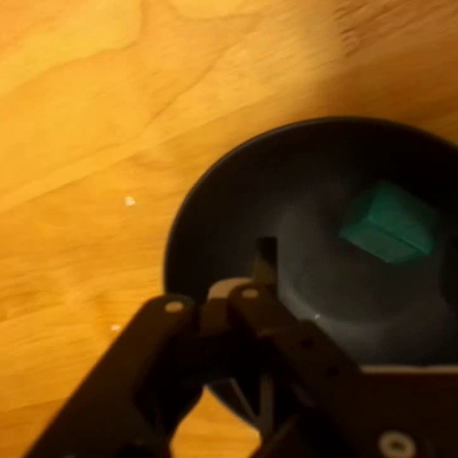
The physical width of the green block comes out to 42 mm.
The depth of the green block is 209 mm.
